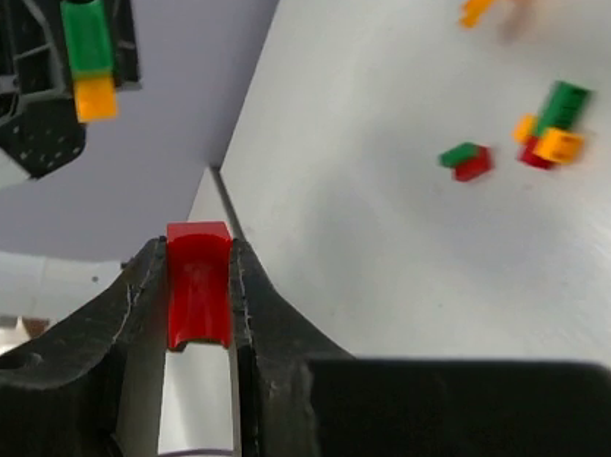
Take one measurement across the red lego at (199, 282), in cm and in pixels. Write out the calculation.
Physical size: about 3.0 cm
Opposite edges: (199, 223), (199, 340)
Size in pixels = 340 - 223 = 117 px
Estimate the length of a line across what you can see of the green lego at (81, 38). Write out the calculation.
Physical size: about 1.8 cm
Opposite edges: (66, 41), (108, 34)
Size in pixels = sqrt((108 - 66)^2 + (41 - 34)^2) = 43 px
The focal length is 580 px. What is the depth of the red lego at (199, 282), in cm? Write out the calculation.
Depth = focal length * physical size / size in pixels = 580 * 3.0 / 117 = 14.9 cm
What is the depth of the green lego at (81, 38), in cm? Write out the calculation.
Depth = focal length * physical size / size in pixels = 580 * 1.8 / 43 = 24.3 cm
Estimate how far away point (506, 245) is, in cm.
33.8
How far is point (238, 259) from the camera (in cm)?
12.4
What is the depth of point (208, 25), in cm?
80.2
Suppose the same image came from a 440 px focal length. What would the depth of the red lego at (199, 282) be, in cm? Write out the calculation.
Depth = focal length * physical size / size in pixels = 440 * 3.0 / 117 = 11.3 cm
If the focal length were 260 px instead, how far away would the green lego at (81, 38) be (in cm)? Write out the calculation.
Depth = focal length * physical size / size in pixels = 260 * 1.8 / 43 = 10.9 cm
